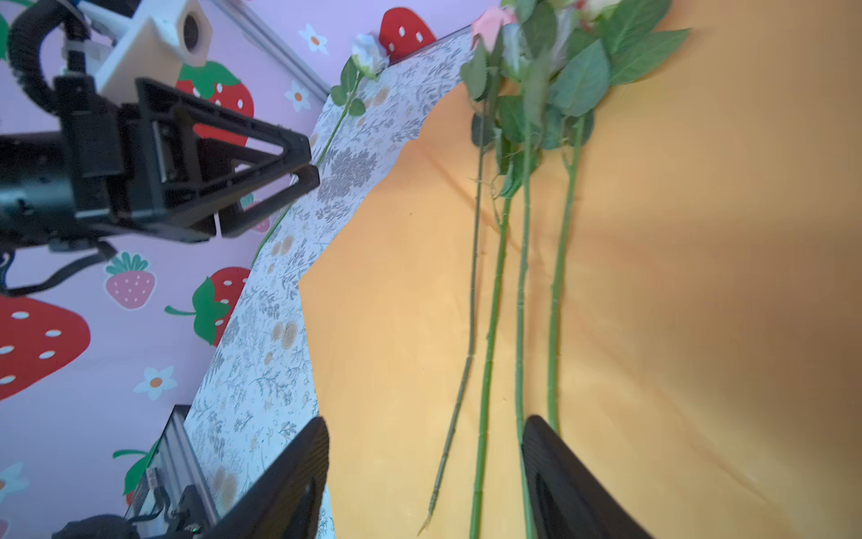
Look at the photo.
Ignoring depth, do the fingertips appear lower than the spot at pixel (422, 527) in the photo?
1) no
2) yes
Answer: 1) no
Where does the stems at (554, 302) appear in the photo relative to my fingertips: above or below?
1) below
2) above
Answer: 2) above
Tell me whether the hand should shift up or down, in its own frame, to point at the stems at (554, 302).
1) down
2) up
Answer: 1) down
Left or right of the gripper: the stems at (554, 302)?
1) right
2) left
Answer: 1) right
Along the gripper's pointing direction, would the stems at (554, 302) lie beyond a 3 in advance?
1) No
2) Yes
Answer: 2) Yes
